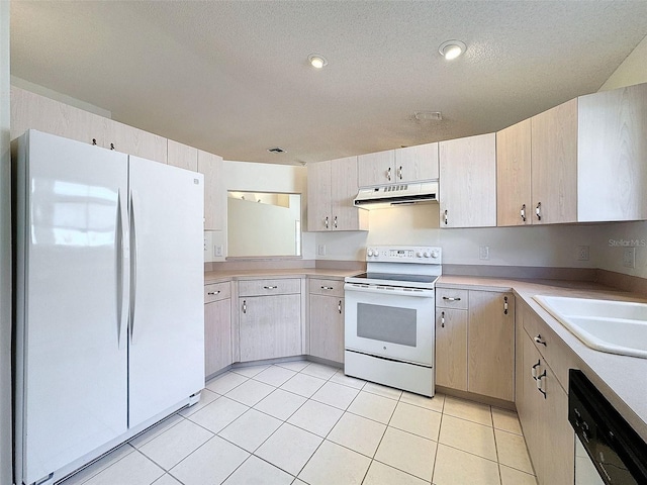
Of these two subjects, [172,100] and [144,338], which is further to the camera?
[172,100]

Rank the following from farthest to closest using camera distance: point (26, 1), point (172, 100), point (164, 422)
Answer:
point (172, 100) > point (164, 422) > point (26, 1)

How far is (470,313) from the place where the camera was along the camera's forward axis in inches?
81.3

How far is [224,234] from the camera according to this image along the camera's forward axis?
10.2ft

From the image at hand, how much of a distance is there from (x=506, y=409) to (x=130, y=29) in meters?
3.54

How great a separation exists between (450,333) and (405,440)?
2.69 ft

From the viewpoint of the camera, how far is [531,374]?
1.46m

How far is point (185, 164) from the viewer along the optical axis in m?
2.43

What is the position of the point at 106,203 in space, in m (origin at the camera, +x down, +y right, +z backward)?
(-0.22, -1.21, -1.52)

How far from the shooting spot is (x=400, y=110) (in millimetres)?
2527

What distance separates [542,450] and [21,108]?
10.5 ft

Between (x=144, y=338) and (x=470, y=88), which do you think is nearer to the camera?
(x=144, y=338)

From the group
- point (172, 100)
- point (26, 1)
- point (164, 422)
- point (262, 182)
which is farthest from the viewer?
point (262, 182)

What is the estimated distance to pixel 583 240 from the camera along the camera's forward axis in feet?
7.23

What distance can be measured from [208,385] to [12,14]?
8.98 feet

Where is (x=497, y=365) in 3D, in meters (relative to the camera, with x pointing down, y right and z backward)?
(0.90, 1.28, -1.99)

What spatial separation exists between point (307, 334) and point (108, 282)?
1.81m

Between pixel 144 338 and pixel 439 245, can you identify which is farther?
pixel 439 245

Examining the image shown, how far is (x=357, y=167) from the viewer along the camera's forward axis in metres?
2.83

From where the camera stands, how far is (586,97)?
1.60 metres

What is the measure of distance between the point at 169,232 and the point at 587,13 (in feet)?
8.87

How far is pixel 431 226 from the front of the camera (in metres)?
2.78

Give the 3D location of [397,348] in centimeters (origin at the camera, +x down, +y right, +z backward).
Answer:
(89, 63, -229)
